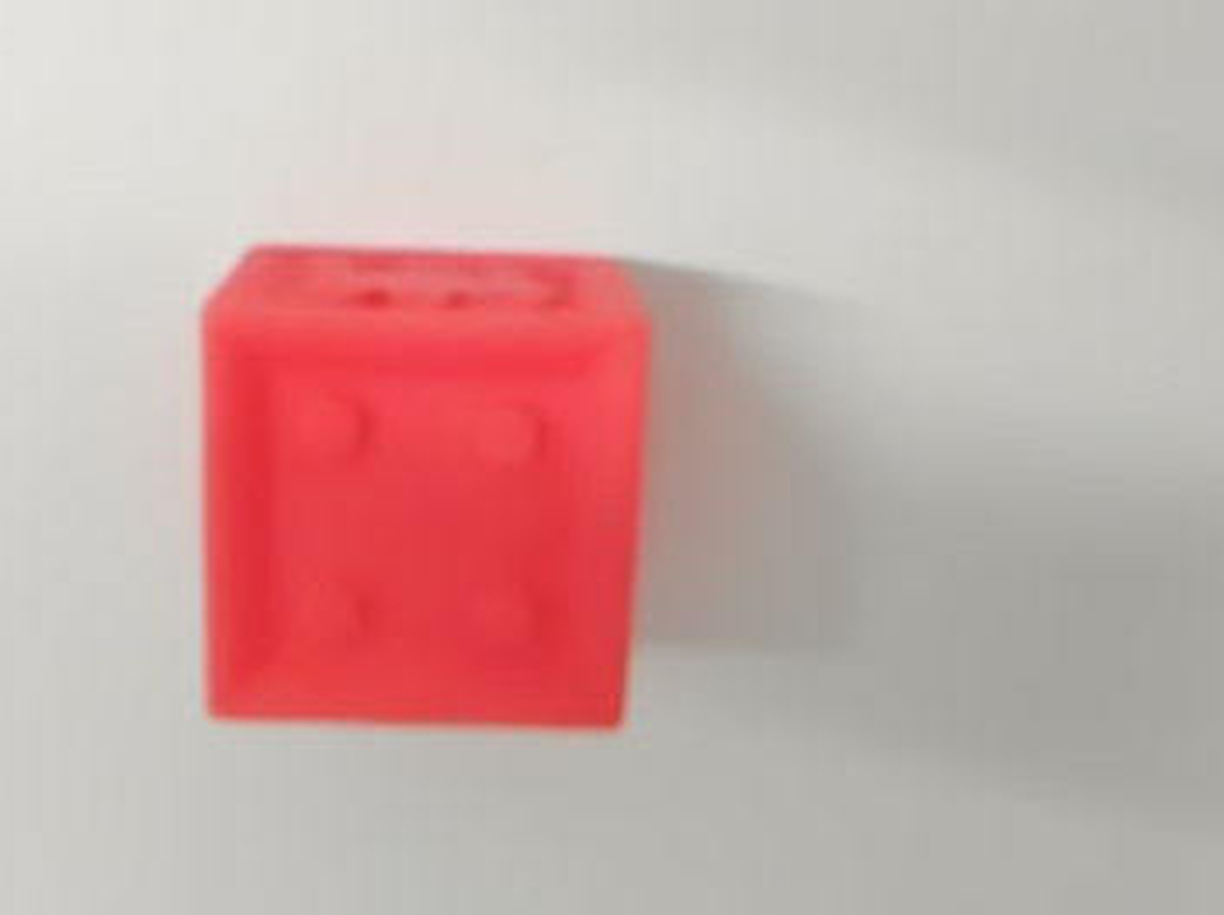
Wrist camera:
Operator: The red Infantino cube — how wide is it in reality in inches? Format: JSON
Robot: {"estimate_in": 2.1}
